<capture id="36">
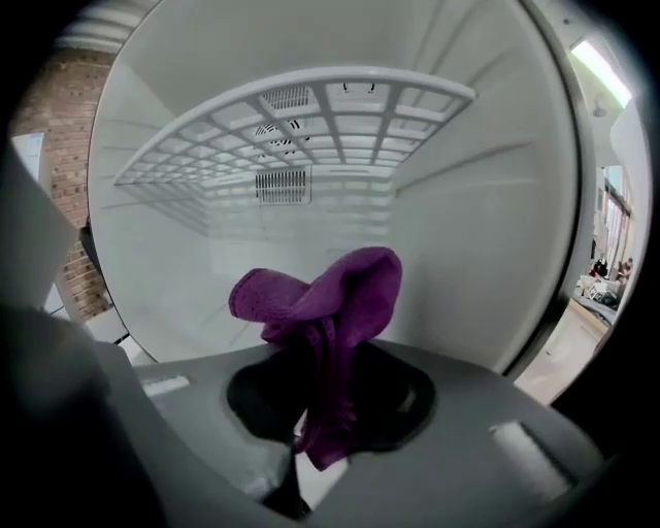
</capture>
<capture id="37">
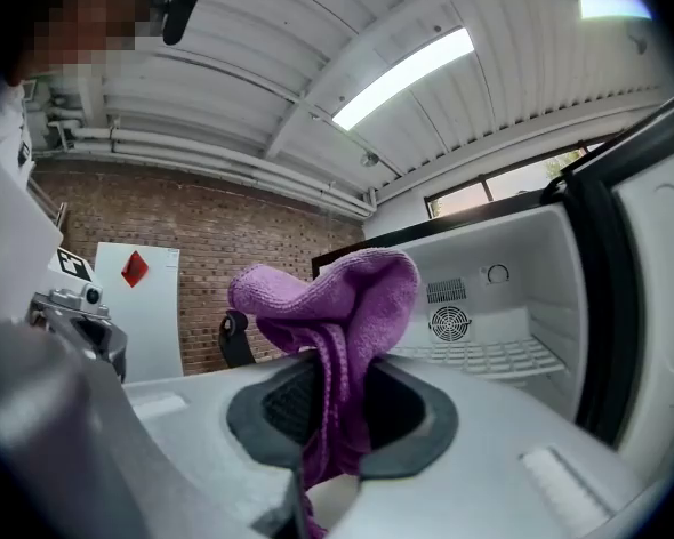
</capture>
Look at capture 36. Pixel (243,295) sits 6.7 cm from the camera.
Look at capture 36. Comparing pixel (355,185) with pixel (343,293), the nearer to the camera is pixel (343,293).
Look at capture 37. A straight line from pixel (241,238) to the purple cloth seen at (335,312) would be 173.4 cm long.
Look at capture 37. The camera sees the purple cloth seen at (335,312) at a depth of 6.7 cm.
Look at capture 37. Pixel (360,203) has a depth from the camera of 220.5 cm.
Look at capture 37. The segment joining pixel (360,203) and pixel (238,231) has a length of 152.6 cm.
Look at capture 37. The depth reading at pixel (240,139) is 134.6 cm.
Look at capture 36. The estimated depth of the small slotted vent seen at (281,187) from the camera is 21.3 cm.
